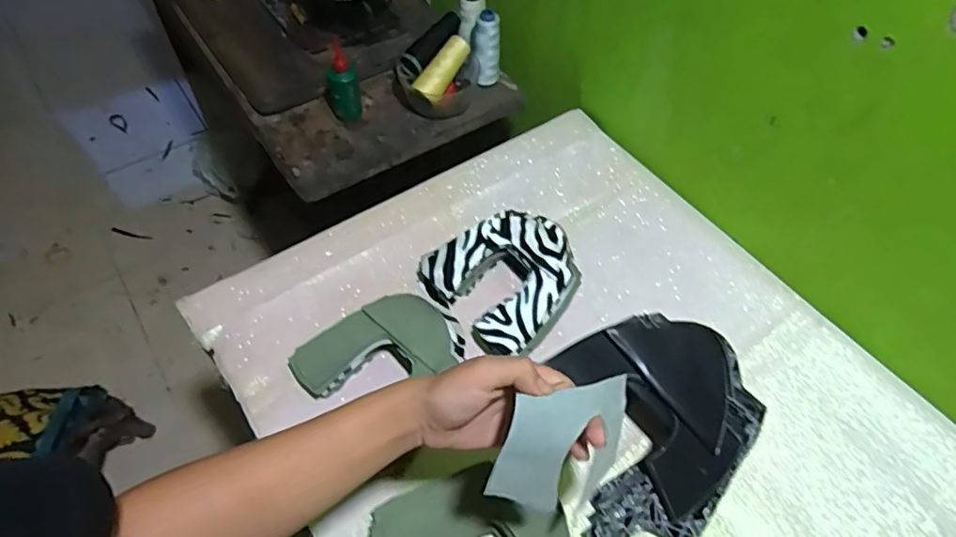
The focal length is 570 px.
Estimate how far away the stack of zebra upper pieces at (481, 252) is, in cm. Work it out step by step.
Endpoints: (435, 305), (567, 236)
Actual size ≈ 17.3 cm
Apparent size = sqrt((567 - 435)^2 + (305 - 236)^2) = 149 px
Distance from the camera = focal length * actual size / apparent size = 570 * 17.3 / 149 = 66.2 cm
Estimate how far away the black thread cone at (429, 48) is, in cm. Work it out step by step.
Endpoints: (459, 16), (406, 69)
Actual size ≈ 11.3 cm
Apparent size = sqrt((459 - 406)^2 + (69 - 16)^2) = 75 px
Distance from the camera = focal length * actual size / apparent size = 570 * 11.3 / 75 = 85.9 cm
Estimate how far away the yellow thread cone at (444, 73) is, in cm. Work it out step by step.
Endpoints: (467, 42), (423, 96)
Actual size ≈ 10.5 cm
Apparent size = sqrt((467 - 423)^2 + (96 - 42)^2) = 70 px
Distance from the camera = focal length * actual size / apparent size = 570 * 10.5 / 70 = 85.5 cm
